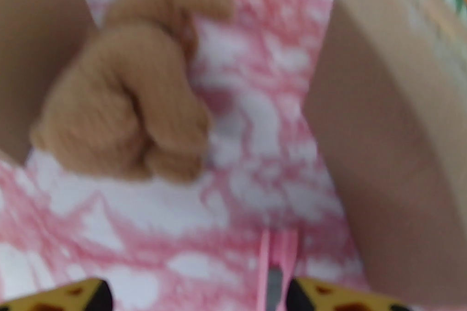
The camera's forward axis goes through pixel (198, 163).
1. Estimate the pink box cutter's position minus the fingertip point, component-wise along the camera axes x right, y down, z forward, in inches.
(2.6, 3.8, 6.0)
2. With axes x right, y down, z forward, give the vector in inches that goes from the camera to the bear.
(-2.0, -1.0, 8.2)
